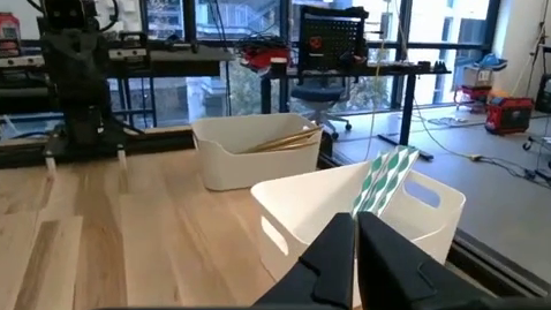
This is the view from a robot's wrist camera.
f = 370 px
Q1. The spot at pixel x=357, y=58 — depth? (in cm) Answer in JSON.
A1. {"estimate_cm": 261}

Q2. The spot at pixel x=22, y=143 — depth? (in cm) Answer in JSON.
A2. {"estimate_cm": 76}

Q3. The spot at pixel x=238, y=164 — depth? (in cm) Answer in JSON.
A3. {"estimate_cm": 55}

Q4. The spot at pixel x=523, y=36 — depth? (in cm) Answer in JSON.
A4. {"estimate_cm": 452}

